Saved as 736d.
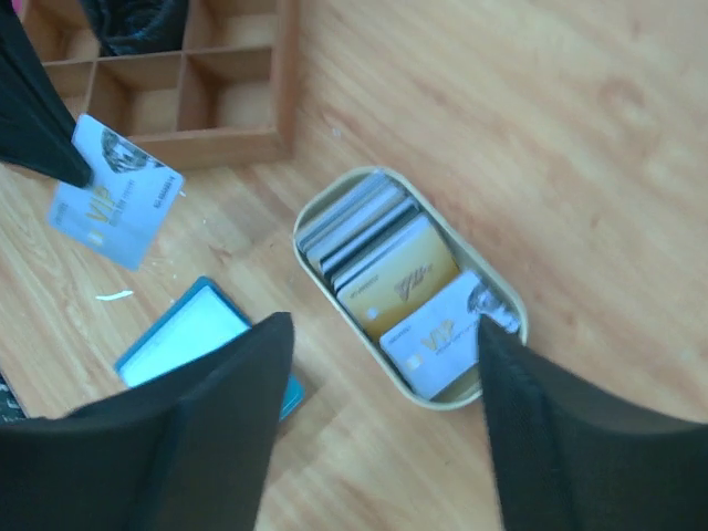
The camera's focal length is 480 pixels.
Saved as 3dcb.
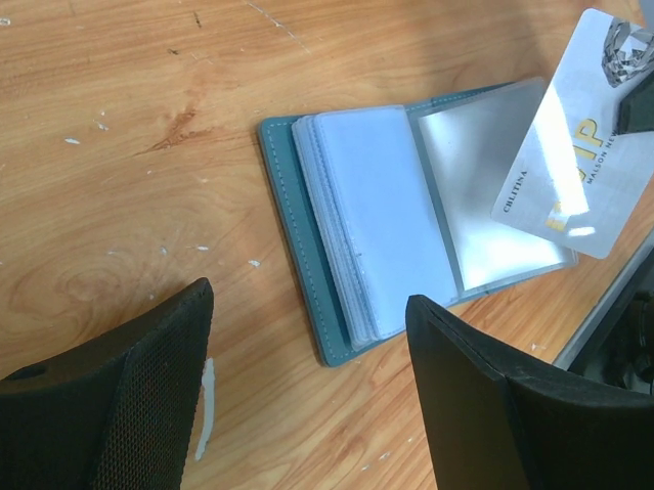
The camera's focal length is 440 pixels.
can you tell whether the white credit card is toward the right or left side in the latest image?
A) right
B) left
A) right
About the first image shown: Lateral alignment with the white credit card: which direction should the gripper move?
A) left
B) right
A) left
